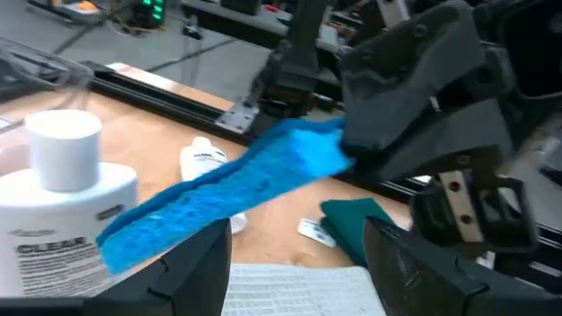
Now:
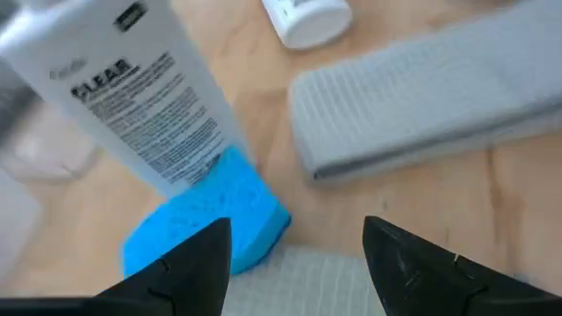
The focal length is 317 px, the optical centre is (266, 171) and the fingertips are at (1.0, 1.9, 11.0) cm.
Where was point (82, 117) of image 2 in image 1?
[5, 266]
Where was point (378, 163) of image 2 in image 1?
out of view
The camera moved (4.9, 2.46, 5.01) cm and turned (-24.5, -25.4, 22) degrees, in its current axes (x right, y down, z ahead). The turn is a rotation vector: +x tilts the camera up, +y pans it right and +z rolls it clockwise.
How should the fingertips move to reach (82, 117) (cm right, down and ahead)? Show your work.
Same point in image 1: (5, 266)
Lens distortion: small
Without the rotation = (5, 266) rotated by (24.5, 25.4, -22) degrees = (211, 170)
Parallax in x = 211 - 82 = 129 px
Pixels from centre = 211 - 266 = -55 px
Depth = (focal length * move right - pixels from centre * move ahead) / parallax = (317 * 4.9 - (-55) * 5.01) / 129 = (1553.3 - (-275.55)) / 129 = 1828.85 / 129 = 14.2 cm
Right of the camera: about -8.4 cm
Down from the camera: about -2.5 cm
Offset = (right, down, depth) - fingertips = (-8.4, -2.5, 14.2) - (1.0, 1.9, 11.0) = (-9.4, -4.4, 3.2) cm
Is that point where the fingertips would close? no
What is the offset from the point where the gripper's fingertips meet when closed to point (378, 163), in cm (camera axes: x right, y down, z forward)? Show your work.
Same point in image 1: out of view, so can't triangulate
Depth by eye: about 20.1 cm
Right of the camera = (x - centre x) * depth / focal length = (378 - 266) * 20.1 / 317 = 7.1 cm
Down from the camera = (y - centre y) * depth / focal length = (163 - 171) * 20.1 / 317 = -0.5 cm
Offset = (right, down, depth) - fingertips = (7.1, -0.5, 20.1) - (1.0, 1.9, 11.0) = (6.1, -2.4, 9.1) cm
Is that point where the fingertips would close? no
